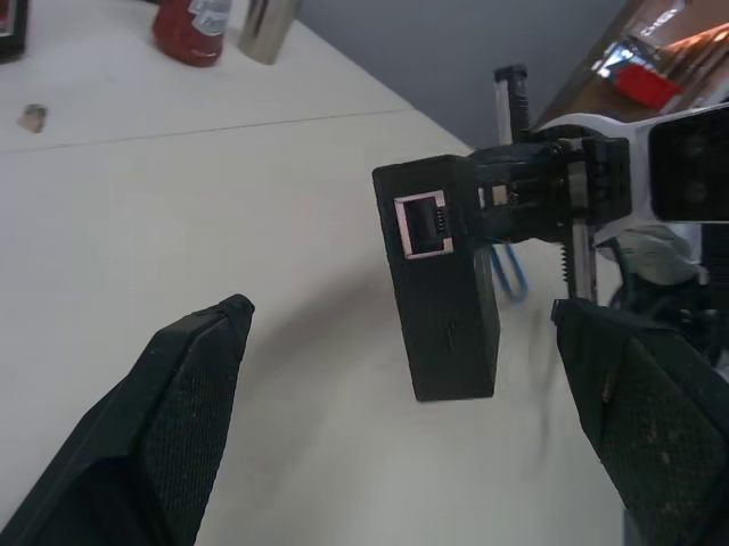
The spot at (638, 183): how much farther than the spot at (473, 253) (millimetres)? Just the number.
77
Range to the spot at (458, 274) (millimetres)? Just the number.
103
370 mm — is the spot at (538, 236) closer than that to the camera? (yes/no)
yes
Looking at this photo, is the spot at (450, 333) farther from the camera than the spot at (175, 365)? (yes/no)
yes
